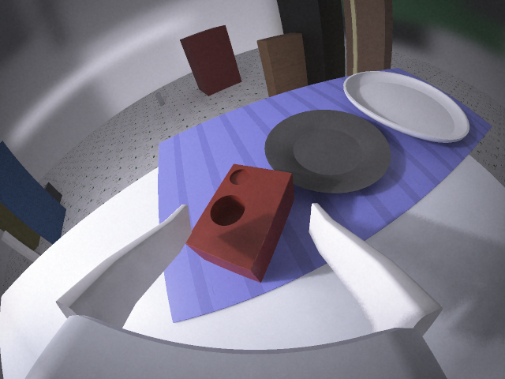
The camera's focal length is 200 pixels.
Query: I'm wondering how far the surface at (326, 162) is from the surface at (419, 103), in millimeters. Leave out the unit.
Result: 272
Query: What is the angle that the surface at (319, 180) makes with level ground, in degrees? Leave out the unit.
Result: 21
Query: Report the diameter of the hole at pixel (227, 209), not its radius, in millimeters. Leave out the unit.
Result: 31
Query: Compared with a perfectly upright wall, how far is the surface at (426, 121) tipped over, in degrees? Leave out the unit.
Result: 90
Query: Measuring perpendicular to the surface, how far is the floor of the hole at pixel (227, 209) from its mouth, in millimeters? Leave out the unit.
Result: 22
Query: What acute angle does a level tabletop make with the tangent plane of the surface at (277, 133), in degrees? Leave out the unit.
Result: 18
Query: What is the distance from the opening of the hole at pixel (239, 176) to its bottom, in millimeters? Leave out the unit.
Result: 3
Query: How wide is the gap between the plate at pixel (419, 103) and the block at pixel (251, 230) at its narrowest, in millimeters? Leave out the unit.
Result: 171
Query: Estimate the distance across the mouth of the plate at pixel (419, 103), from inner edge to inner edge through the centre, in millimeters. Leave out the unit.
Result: 247
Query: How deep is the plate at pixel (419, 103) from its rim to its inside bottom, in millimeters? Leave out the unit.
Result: 18
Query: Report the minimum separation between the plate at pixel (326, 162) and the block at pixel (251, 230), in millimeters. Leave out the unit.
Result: 5
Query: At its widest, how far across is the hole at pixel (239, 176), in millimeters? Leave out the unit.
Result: 20
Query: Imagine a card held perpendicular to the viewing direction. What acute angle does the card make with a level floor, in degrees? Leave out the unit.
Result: 41
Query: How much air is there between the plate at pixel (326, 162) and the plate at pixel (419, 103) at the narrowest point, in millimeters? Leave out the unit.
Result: 13
